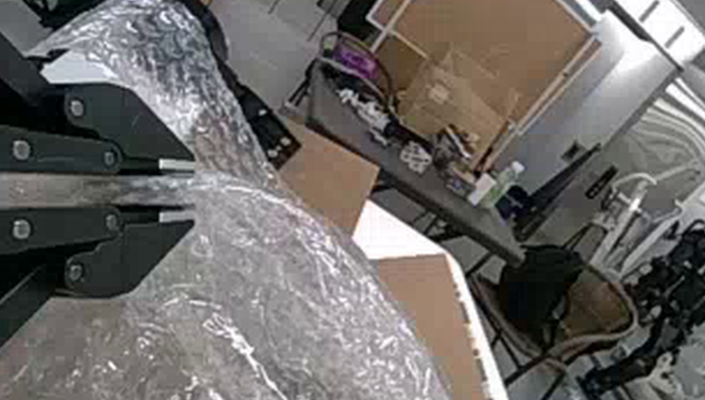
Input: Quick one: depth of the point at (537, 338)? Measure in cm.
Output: About 192 cm.
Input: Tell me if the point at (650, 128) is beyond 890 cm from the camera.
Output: No.
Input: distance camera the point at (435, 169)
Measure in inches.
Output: About 63 in.
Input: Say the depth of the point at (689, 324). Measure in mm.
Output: About 2764 mm.
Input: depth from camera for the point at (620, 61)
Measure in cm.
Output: About 450 cm.
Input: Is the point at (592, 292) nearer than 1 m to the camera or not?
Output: No.
